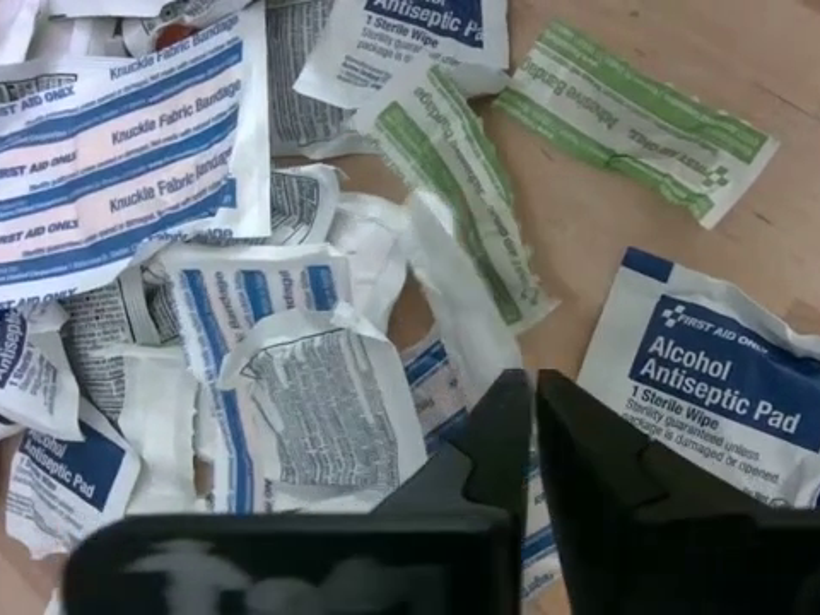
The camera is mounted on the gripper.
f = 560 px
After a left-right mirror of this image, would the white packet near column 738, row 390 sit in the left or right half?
left
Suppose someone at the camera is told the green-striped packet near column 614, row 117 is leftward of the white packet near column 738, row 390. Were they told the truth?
yes
